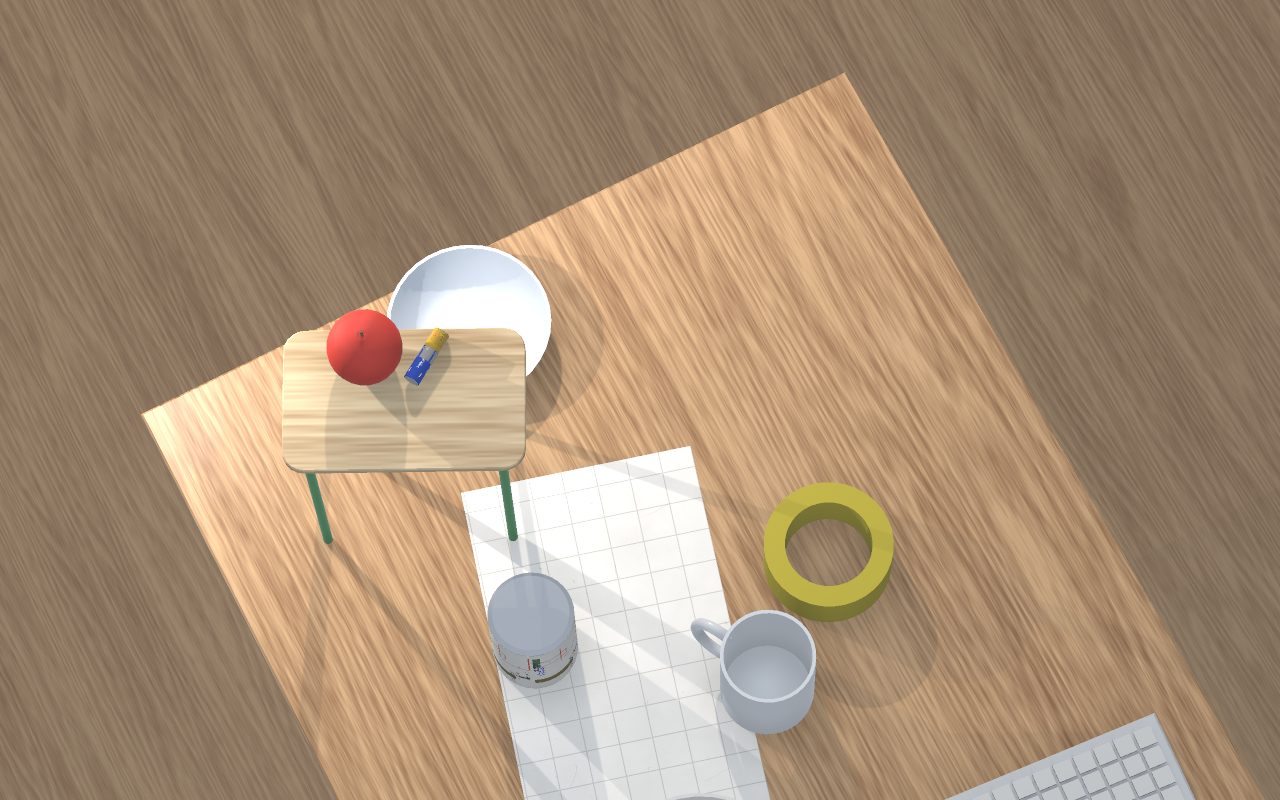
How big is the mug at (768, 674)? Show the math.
Real span ≈ 10.7 cm
Edge pixels: (744, 616), (791, 726)
Apparent span = √((791 - 744)² + (726 - 616)²) = 120 px
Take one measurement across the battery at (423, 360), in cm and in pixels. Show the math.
Real span ≈ 5.3 cm
Edge pixels: (410, 382), (443, 330)
Apparent span = √((443 - 410)² + (382 - 330)²) = 62 px
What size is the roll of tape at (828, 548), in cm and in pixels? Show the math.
Real span ≈ 12.1 cm
Edge pixels: (825, 621), (831, 482)
Apparent span = √((831 - 825)² + (621 - 482)²) = 139 px
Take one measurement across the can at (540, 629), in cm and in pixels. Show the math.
Real span ≈ 7.2 cm
Edge pixels: (490, 635), (575, 625)
Apparent span = √((575 - 490)² + (635 - 625)²) = 86 px
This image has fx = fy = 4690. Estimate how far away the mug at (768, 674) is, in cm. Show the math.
Distance = focal length × real span / apparent span = 4690 × 10.7 / 120 = 418.2 cm
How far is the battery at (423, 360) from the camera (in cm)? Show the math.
Distance = focal length × real span / apparent span = 4690 × 5.3 / 62 = 400.9 cm
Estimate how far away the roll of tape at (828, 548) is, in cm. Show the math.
Distance = focal length × real span / apparent span = 4690 × 12.1 / 139 = 408.3 cm
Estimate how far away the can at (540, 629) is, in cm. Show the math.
Distance = focal length × real span / apparent span = 4690 × 7.2 / 86 = 392.7 cm
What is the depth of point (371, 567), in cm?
411.7
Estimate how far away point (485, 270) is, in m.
4.189
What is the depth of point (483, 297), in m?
4.194
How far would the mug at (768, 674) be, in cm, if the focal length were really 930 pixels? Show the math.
Distance = focal length × real span / apparent span = 930 × 10.7 / 120 = 82.9 cm
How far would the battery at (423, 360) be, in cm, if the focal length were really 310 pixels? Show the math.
Distance = focal length × real span / apparent span = 310 × 5.3 / 62 = 26.5 cm
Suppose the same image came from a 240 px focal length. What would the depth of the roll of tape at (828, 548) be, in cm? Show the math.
Distance = focal length × real span / apparent span = 240 × 12.1 / 139 = 20.9 cm
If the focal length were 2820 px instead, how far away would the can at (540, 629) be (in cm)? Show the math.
Distance = focal length × real span / apparent span = 2820 × 7.2 / 86 = 236.1 cm
